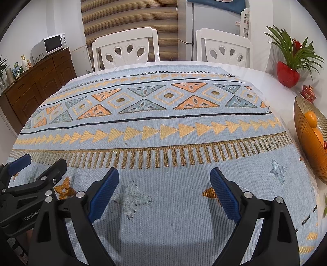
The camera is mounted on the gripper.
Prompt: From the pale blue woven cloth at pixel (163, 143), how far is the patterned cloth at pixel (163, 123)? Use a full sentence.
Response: The distance from the pale blue woven cloth at pixel (163, 143) to the patterned cloth at pixel (163, 123) is 1.6 inches.

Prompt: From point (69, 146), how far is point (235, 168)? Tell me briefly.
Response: The distance from point (69, 146) to point (235, 168) is 10.1 inches.

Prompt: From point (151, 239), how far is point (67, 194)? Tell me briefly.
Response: The distance from point (151, 239) to point (67, 194) is 4.8 inches.

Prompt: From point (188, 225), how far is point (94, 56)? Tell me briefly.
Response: The distance from point (188, 225) to point (94, 56) is 31.4 inches.

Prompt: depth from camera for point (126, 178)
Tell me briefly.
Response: Along the camera's viewing axis, point (126, 178) is 5.5 inches out.

